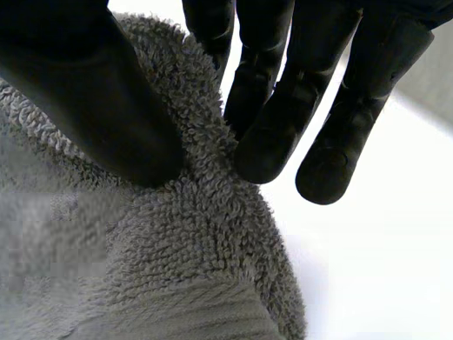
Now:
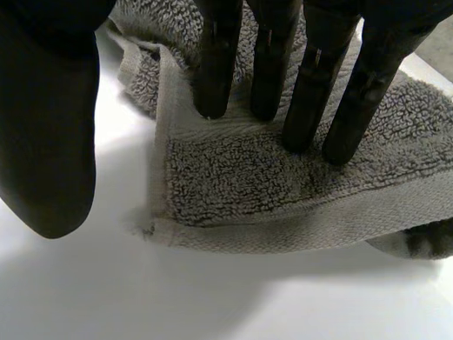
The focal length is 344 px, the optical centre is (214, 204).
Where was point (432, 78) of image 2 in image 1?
out of view
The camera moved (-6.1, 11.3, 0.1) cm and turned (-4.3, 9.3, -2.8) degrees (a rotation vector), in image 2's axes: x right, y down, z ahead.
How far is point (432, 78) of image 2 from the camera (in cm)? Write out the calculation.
Match in image 1: out of view, so can't triangulate
Depth by eye ≈ 55.2 cm
